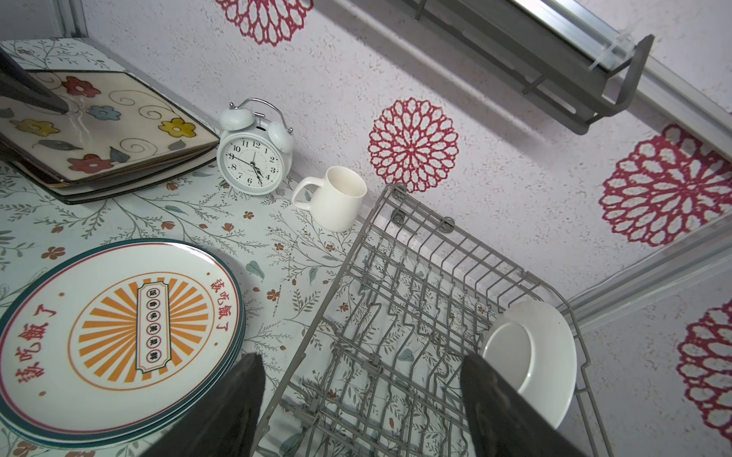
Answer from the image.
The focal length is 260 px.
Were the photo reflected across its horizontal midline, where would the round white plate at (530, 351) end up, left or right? right
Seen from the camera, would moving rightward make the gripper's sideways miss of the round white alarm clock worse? yes
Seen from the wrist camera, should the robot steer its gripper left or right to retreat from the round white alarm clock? right
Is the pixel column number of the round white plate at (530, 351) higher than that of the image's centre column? yes
